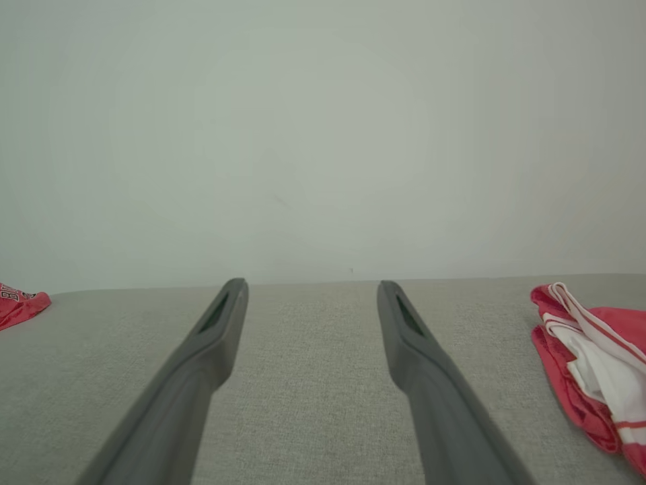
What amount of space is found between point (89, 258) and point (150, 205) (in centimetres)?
26.8

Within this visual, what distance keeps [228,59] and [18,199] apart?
691 millimetres

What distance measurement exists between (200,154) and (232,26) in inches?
9.86

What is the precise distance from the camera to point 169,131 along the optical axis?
687 mm

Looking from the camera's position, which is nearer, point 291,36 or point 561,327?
point 561,327

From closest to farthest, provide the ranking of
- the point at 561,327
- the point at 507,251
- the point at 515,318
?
the point at 561,327
the point at 515,318
the point at 507,251

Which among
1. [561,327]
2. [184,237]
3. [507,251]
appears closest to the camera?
[561,327]

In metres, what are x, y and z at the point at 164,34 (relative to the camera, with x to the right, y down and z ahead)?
(-0.307, -0.401, 0.618)

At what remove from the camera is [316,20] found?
22.38 inches

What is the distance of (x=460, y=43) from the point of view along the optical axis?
541 millimetres

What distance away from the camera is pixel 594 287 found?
0.374 meters

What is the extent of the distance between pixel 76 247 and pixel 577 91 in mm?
1142

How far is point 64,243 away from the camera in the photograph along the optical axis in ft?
2.785

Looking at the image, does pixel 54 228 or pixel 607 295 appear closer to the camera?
pixel 607 295

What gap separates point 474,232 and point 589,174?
21.2cm

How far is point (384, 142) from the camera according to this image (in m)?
0.621

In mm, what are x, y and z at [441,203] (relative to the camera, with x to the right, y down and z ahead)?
(226, -76, 647)

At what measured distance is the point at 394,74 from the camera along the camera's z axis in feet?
1.890

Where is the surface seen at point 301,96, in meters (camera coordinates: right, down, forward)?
(-0.042, -0.272, 0.617)

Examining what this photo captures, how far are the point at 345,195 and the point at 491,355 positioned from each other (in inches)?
17.36

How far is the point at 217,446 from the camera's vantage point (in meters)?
0.232

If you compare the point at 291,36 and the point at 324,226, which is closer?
the point at 291,36

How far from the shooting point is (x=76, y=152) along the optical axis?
742 millimetres
